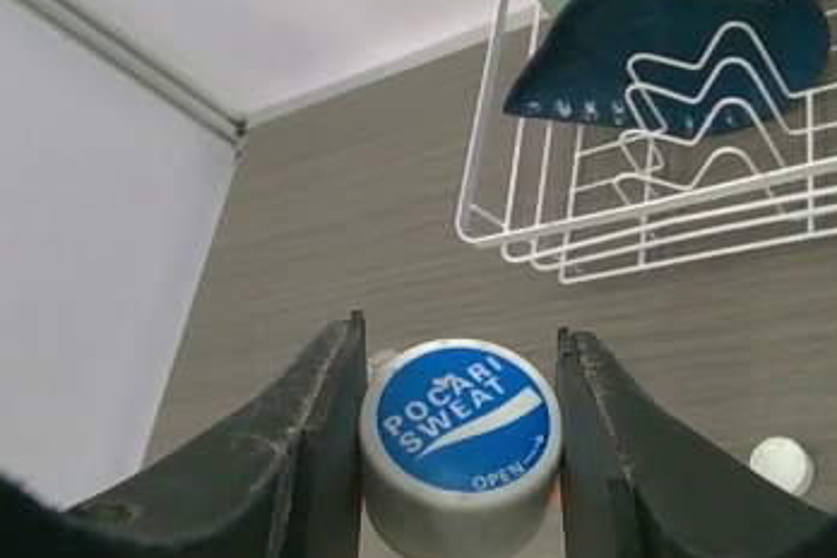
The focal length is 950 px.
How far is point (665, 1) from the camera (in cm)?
54.0
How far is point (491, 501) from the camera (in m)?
0.122
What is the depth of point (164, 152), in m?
1.033
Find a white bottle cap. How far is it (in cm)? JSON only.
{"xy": [462, 422], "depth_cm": 13.0}
